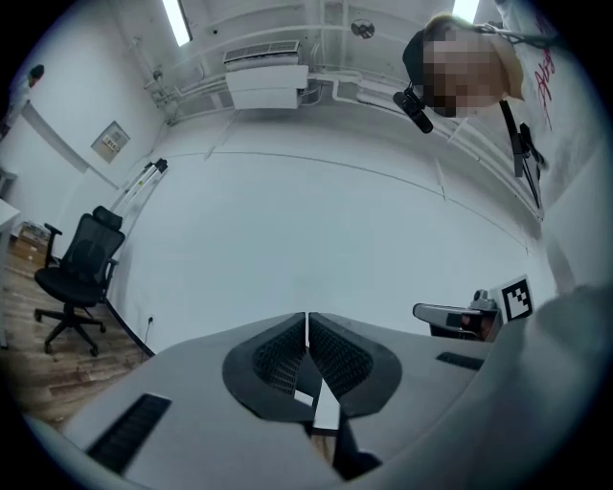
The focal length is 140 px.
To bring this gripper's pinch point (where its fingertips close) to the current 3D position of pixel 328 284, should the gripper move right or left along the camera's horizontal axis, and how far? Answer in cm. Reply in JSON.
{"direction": "right", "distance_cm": 13.2}

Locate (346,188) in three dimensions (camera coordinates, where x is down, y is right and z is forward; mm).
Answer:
(-475, 339, 1163)

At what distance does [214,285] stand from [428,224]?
5.926 ft

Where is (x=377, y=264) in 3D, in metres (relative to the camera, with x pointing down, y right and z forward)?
(0.147, 0.500, 0.947)

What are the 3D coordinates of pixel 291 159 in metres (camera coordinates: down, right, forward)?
(-0.823, -0.143, 1.289)

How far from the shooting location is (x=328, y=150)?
1324 mm

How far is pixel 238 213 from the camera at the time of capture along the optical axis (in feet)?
3.609

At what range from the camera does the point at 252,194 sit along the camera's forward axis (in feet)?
3.797

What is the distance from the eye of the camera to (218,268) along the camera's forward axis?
959 mm

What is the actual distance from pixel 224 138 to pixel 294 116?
0.973 m

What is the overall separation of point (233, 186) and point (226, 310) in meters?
1.054

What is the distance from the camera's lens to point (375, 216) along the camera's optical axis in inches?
42.11

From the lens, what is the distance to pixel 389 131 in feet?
4.869

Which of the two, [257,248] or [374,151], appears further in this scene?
[374,151]

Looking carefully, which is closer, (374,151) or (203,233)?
(203,233)

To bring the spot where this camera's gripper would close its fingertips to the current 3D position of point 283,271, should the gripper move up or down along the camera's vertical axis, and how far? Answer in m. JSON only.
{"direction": "down", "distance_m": 0.131}

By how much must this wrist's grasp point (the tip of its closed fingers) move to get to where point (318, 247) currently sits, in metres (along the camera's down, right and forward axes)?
(-0.028, 0.076, 0.886)

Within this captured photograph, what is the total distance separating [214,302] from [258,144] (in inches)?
64.11

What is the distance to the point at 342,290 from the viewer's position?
2.948 feet

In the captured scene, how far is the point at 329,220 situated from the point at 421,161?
4.838 feet

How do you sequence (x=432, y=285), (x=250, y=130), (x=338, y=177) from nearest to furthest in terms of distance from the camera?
1. (x=432, y=285)
2. (x=338, y=177)
3. (x=250, y=130)

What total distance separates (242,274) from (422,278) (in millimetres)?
1317

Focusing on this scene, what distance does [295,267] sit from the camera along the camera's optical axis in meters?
0.954

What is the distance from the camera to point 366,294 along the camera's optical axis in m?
0.885

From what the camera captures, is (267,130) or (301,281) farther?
(267,130)

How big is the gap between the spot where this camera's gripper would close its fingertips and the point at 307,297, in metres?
0.831

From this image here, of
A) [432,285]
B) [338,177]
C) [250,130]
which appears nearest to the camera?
[432,285]
